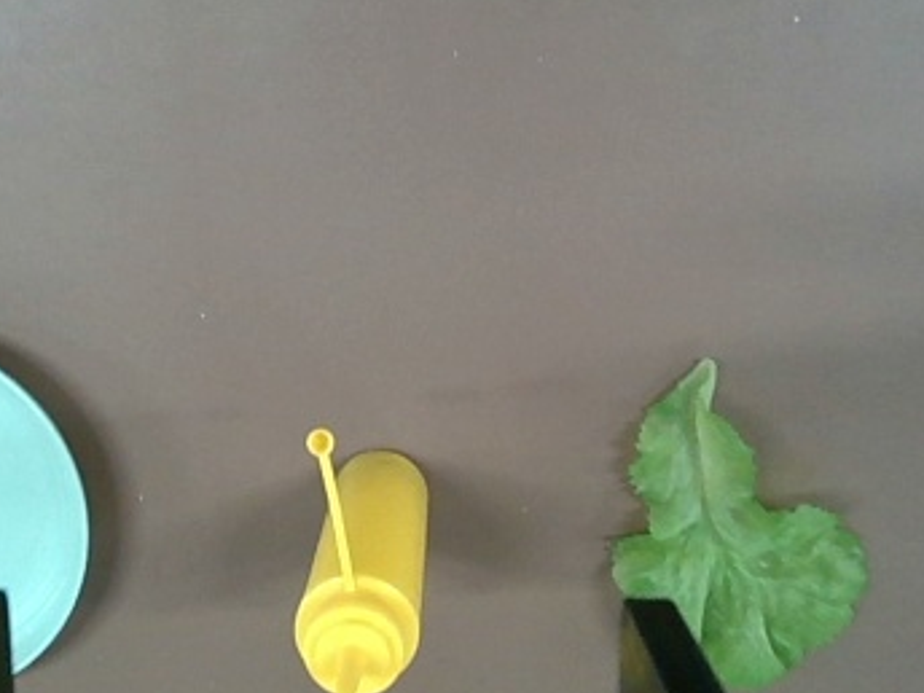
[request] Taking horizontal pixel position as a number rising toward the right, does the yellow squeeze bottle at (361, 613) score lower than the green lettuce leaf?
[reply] yes
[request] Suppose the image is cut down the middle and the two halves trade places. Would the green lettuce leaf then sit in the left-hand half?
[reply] yes
